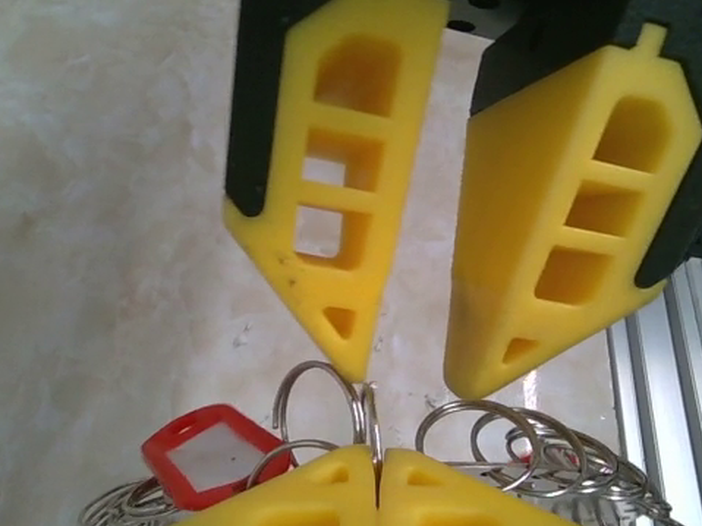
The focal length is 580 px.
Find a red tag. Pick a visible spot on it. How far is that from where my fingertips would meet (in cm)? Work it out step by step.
Where the fingertips would meet: at (379, 478), depth ≈ 9.4 cm
Red tag: at (202, 457), depth ≈ 11.1 cm
Forward = object depth - fingertip depth = 11.1 - 9.4 = 1.7 cm
Right of the fingertips ≈ -3.4 cm
Down from the fingertips ≈ 0.2 cm
Distance = √(forward² + right² + down²) = √(1.7² + (-3.4)² + 0.2²) = 3.8 cm
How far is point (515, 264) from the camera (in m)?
0.093
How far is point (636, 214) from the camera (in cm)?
8.9
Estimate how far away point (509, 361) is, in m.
0.099
